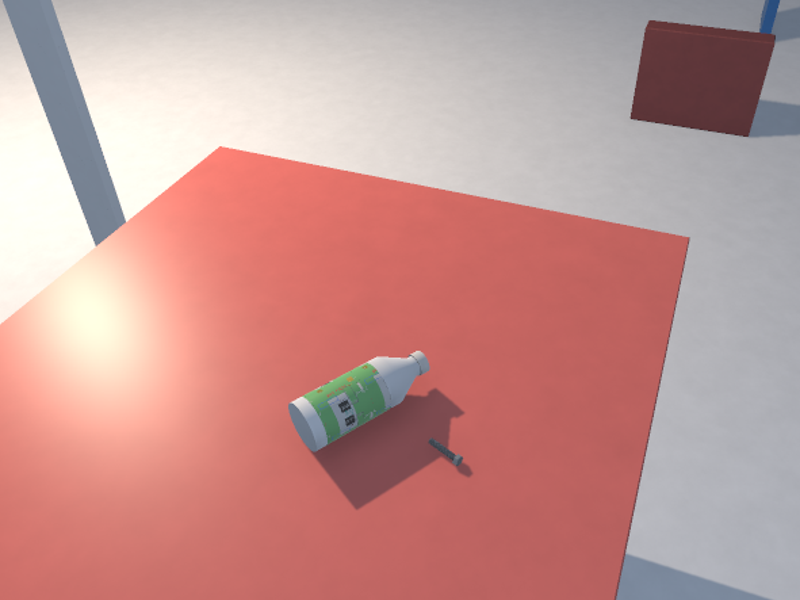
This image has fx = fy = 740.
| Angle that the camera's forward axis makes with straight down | 50 degrees |
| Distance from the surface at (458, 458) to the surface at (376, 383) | 13.1 cm |
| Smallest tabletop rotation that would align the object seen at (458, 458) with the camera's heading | 43 degrees |
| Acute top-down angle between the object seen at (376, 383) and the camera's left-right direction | 35 degrees |
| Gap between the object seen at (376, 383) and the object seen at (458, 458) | 6.2 cm |
